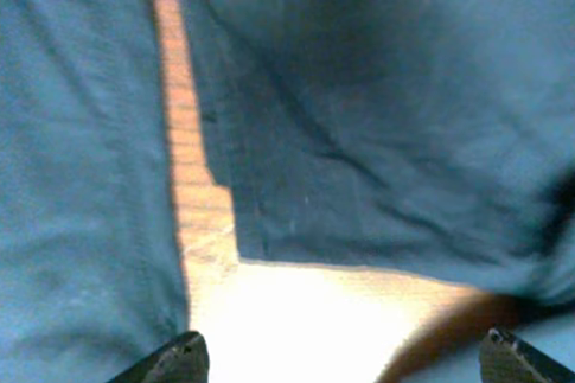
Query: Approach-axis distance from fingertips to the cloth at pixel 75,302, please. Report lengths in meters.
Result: 0.068
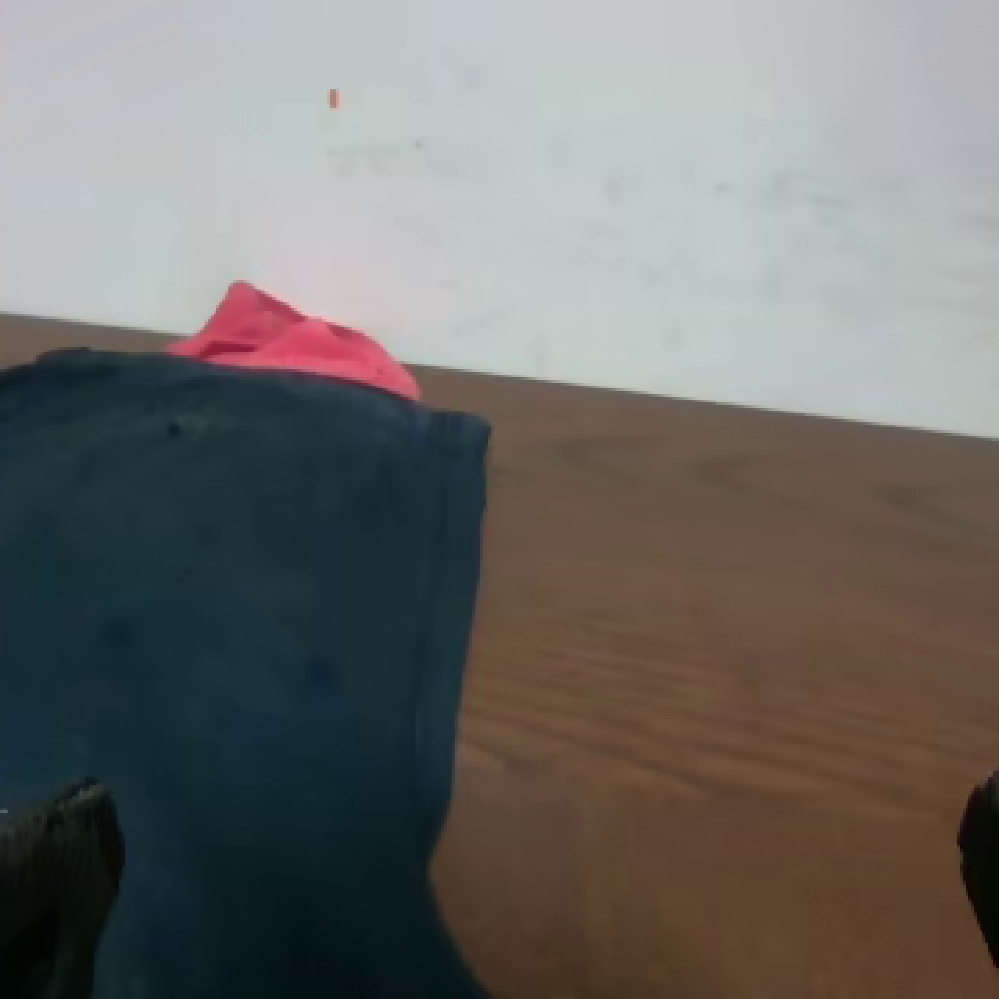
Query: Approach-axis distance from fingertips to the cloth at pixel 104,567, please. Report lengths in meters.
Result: 0.189
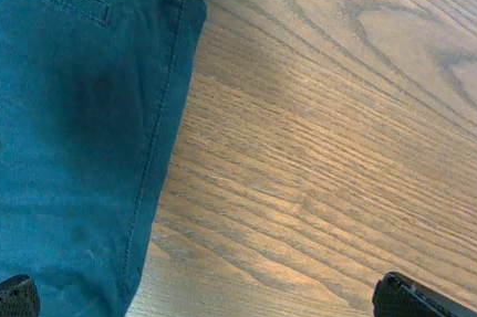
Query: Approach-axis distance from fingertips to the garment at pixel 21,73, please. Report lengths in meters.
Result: 0.124
